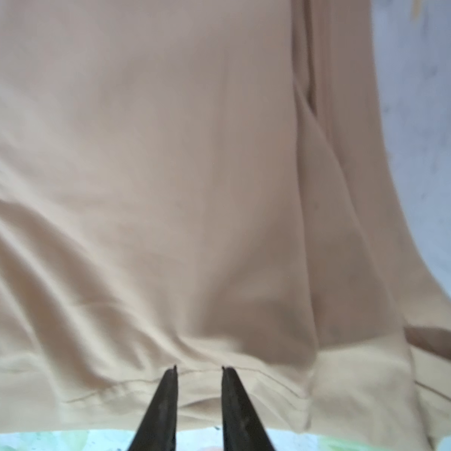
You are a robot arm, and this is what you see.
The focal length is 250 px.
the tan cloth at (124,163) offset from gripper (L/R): 0.028 metres to the left
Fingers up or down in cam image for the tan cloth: up
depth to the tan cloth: 0.099 metres
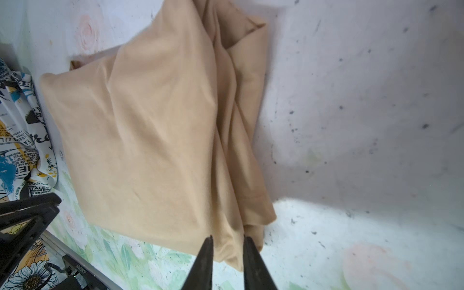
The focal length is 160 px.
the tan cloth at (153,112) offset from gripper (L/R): 0.049 metres to the left
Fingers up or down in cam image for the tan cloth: up
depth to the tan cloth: 0.110 metres
